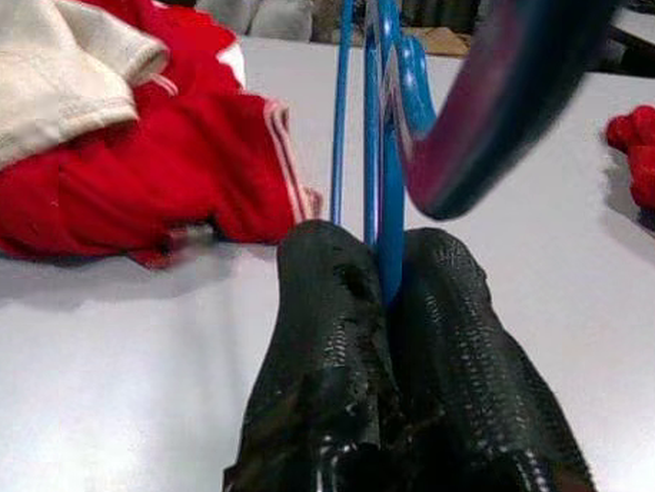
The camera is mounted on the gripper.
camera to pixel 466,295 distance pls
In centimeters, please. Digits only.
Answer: 7.4
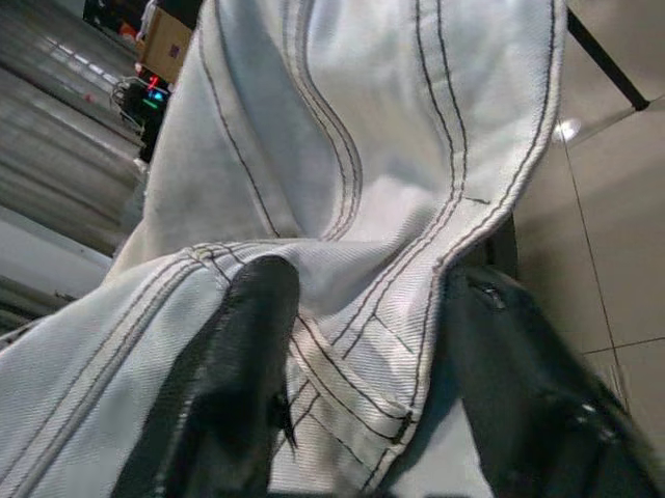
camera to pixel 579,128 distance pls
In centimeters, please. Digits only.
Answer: 104.8
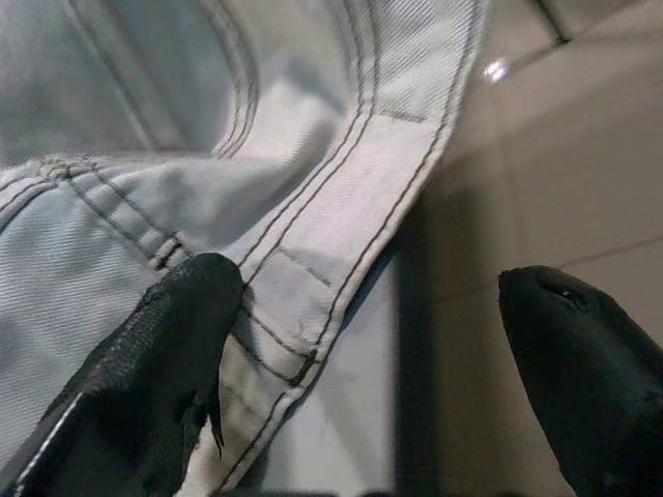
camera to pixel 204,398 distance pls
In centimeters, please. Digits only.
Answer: 7.5
